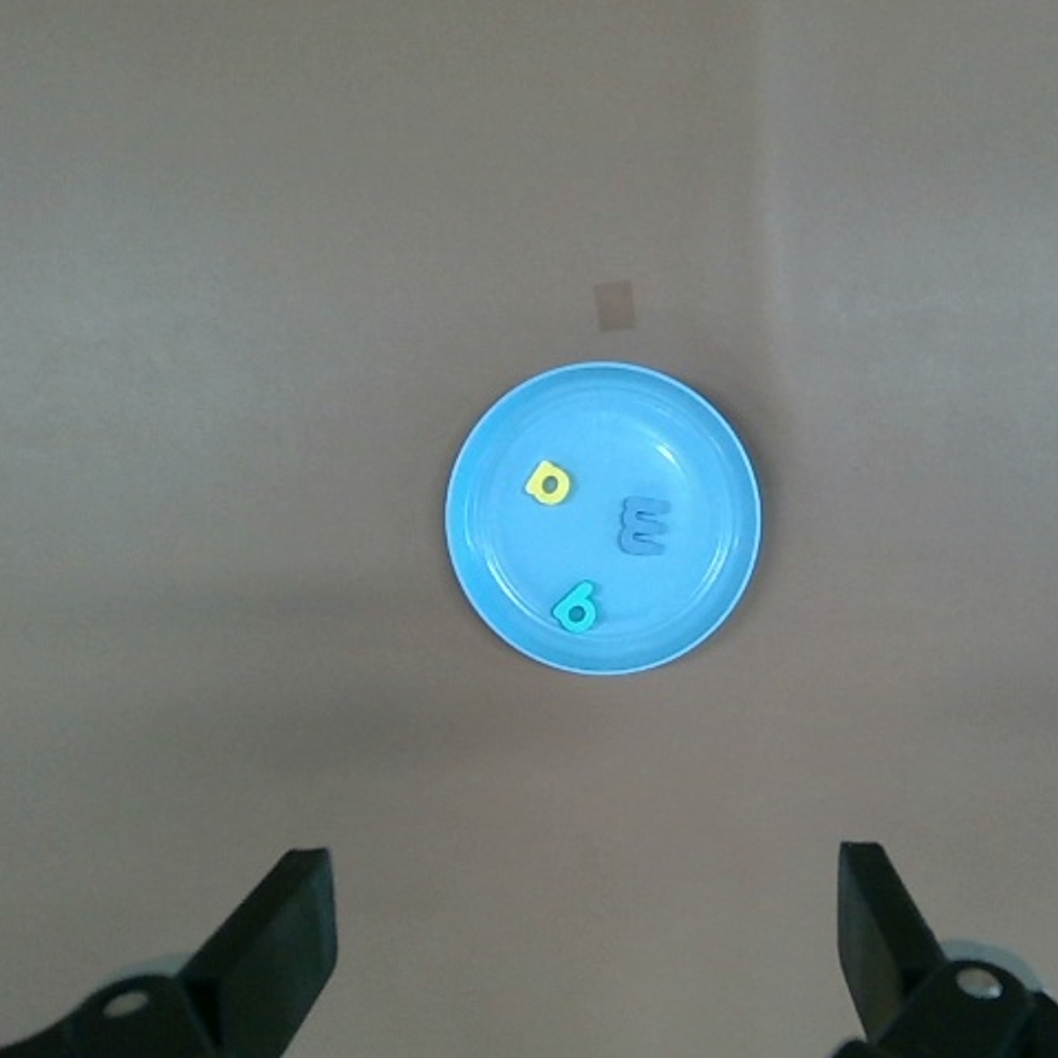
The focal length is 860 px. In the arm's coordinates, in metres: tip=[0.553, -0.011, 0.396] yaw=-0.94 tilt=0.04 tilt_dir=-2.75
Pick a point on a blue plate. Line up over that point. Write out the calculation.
Blue plate: pixel (602, 395)
Going straight down, the gripper lands at: (634, 556)
Offset right in the image ≈ -0.017 m
Offset up in the image ≈ 0.104 m
Image right, in the arm's axes = (cos(yaw), sin(yaw)) = (cos(-0.94), sin(-0.94)) = (0.590, -0.808)
Image up, in the arm's axes = (-sin(yaw), cos(yaw)) = (0.808, 0.590)
Move = offset right · image right + offset up · image up = -0.017 · (0.590, -0.808) + 0.104 · (0.808, 0.590) = (0.074, 0.075) m
Target = tip + move = (0.553, -0.011) + (0.074, 0.075) = (0.627, 0.064) m
Length of the move = √(0.074² + 0.075²) = 0.105 m
Lined up already (within 0.02 m)? 0.105 ≥ 0.02, so no
